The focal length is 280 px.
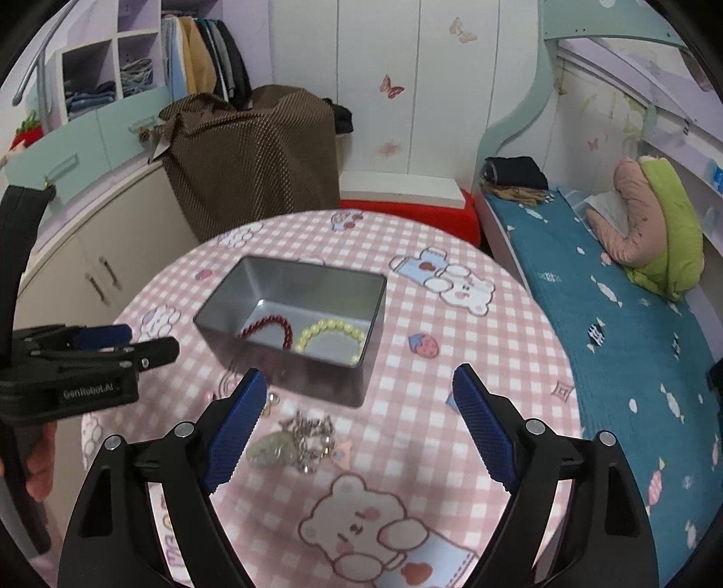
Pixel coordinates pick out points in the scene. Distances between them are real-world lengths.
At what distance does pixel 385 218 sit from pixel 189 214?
34.61 inches

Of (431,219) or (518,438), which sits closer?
(518,438)

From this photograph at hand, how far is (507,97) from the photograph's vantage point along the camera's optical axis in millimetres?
1009

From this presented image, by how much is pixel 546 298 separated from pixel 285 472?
2.714 feet

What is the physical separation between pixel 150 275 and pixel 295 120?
721 mm

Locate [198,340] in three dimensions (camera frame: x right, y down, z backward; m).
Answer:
(-0.175, 0.044, -0.272)

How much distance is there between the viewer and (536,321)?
0.28 m

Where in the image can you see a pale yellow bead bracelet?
(332, 337)

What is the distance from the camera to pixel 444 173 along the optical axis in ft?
4.66

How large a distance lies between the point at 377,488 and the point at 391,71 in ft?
5.14

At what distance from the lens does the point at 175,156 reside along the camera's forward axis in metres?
0.74

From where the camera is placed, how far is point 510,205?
1113mm

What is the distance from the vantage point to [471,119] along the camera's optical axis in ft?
3.80

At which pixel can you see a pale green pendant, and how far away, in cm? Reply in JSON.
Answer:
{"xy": [269, 451], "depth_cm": 19.1}

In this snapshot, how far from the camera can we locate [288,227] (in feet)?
1.40

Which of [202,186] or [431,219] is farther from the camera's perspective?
[431,219]

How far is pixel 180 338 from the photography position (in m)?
0.27

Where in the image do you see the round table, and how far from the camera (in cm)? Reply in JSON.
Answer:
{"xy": [497, 362], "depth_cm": 24.8}

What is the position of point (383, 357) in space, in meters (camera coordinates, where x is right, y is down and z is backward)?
(0.025, 0.053, -0.258)

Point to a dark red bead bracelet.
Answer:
(267, 329)

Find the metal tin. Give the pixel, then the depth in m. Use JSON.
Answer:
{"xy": [289, 316], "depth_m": 0.294}

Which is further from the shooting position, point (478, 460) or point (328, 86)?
point (328, 86)
